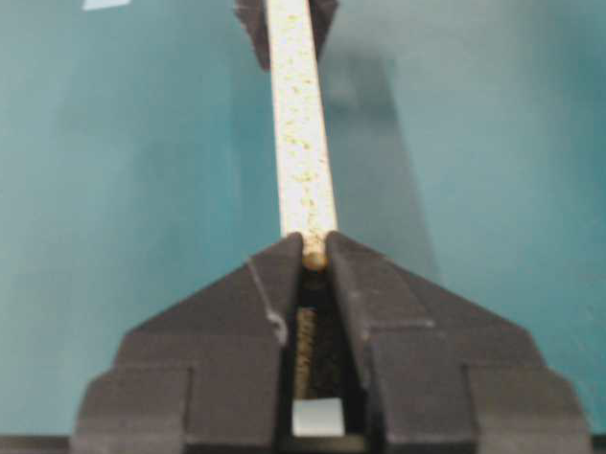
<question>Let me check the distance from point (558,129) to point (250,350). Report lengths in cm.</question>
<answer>About 17 cm.</answer>
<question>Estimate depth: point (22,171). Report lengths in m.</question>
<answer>It's 0.21 m away.</answer>
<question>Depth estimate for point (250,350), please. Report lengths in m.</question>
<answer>I'd say 0.09 m.</answer>
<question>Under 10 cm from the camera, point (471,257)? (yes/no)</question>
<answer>no</answer>
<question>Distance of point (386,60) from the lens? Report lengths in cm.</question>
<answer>Looks like 23 cm.</answer>
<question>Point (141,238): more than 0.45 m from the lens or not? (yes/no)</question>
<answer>no</answer>
